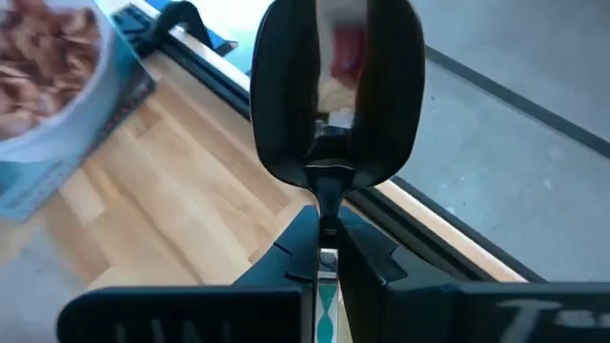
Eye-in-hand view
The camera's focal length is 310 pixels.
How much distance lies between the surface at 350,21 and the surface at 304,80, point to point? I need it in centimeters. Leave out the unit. 2.0
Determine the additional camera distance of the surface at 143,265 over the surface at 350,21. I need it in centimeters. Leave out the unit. 19.9
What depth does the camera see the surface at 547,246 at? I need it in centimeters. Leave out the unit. 106.8
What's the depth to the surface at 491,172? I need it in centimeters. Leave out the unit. 121.3
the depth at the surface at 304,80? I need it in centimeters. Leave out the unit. 9.0
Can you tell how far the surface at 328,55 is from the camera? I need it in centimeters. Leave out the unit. 8.8
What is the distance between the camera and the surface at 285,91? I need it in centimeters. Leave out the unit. 9.1
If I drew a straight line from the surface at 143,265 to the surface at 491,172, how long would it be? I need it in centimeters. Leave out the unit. 129.3
